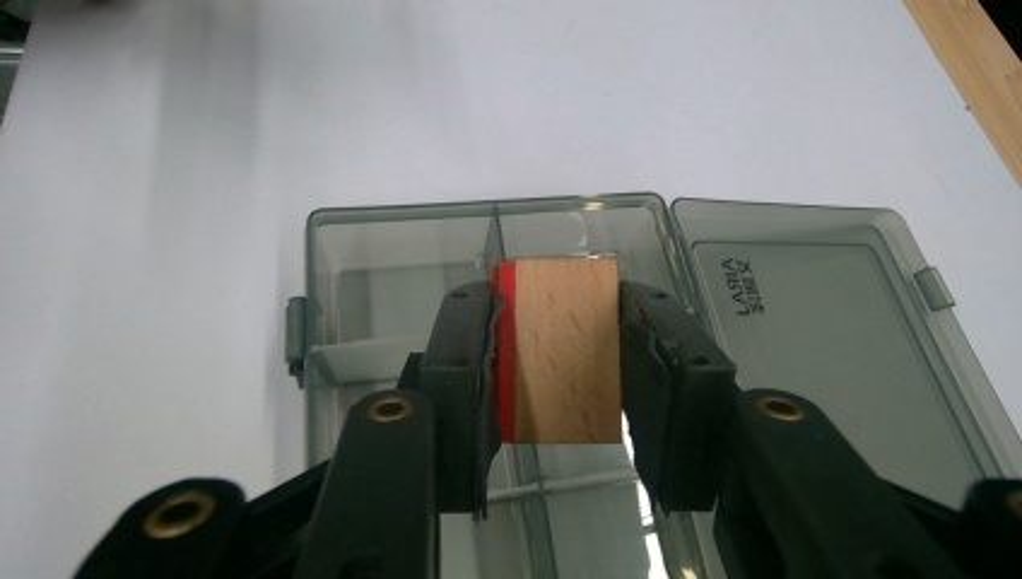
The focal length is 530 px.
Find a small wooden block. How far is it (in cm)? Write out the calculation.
Pixel: (558, 351)
Opposite edges: (556, 258), (560, 442)
Size in pixels = √((560 − 556)² + (442 − 258)²) = 184 px
Real size ≈ 3.0 cm
Distance = focal length × real size / size in pixels = 530 × 3.0 / 184 = 8.6 cm
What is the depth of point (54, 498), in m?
0.17
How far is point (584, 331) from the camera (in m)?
0.09
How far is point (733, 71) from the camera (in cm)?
29.9
